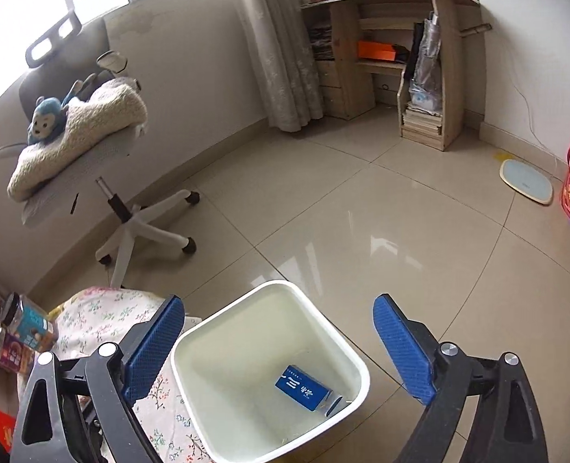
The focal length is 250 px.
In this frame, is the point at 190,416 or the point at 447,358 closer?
the point at 447,358

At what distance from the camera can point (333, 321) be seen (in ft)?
1.886

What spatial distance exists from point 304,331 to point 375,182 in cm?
65.8

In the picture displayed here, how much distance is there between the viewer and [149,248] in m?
0.952

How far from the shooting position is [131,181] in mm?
1142

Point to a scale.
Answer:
[526, 181]

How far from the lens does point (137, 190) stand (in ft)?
3.896

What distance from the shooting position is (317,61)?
44.79 inches

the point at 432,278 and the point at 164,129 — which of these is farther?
the point at 164,129

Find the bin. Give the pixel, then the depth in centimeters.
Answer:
[199, 331], 34.3 centimeters

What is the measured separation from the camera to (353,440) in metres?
0.364

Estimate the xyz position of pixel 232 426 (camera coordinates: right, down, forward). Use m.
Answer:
(-0.081, 0.307, 0.301)

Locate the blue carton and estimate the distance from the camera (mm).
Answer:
(303, 388), 419 mm

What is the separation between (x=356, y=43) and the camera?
106.5 cm

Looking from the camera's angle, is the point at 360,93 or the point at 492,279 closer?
the point at 492,279

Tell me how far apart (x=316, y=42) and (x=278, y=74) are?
33.5 centimetres

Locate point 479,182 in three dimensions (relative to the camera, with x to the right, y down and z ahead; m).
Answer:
(0.746, -0.187, 0.732)

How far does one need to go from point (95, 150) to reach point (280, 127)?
3.223ft

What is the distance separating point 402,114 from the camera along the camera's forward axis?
98.6 centimetres

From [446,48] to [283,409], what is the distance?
121.5cm
